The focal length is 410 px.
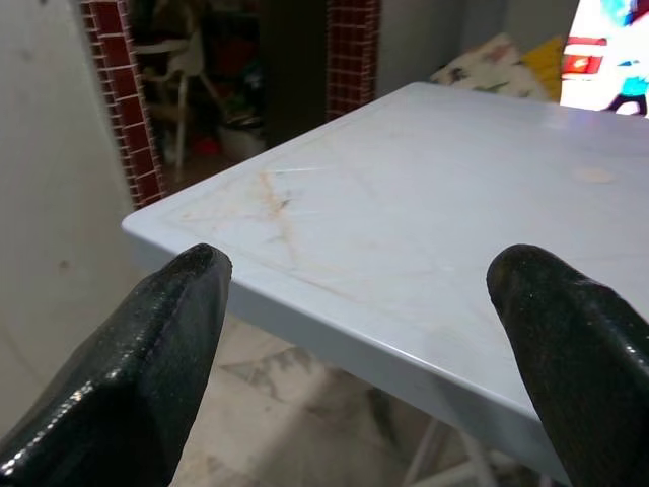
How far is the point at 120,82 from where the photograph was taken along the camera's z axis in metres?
0.75

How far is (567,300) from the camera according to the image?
7.3cm

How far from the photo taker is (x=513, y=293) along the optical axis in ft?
0.30

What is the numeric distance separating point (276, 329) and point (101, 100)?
2.133ft

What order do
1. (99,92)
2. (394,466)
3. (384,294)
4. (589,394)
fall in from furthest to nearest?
1. (394,466)
2. (99,92)
3. (384,294)
4. (589,394)

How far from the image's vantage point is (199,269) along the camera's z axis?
8.5cm

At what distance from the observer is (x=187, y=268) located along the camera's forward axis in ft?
0.27

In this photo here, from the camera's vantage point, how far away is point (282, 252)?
36.3 centimetres

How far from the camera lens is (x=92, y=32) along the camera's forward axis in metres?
0.69

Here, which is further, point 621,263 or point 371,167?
point 371,167

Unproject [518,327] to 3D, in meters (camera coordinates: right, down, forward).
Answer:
(0.042, 0.019, 0.088)

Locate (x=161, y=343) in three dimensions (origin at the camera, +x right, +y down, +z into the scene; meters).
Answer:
(-0.025, 0.016, 0.063)

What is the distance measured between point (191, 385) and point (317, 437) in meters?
0.99

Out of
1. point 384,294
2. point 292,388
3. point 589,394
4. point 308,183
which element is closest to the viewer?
point 589,394

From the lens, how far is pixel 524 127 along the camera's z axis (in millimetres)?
818

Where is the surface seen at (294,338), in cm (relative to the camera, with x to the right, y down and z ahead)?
(-2.2, 7.6, 31.6)

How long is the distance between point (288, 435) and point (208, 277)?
997 mm

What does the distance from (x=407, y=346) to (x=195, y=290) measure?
0.21 m

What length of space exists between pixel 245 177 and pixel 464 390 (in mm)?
353

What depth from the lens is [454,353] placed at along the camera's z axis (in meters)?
0.26

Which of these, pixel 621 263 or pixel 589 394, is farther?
pixel 621 263

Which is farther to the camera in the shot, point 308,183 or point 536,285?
point 308,183

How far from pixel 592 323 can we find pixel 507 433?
203 mm
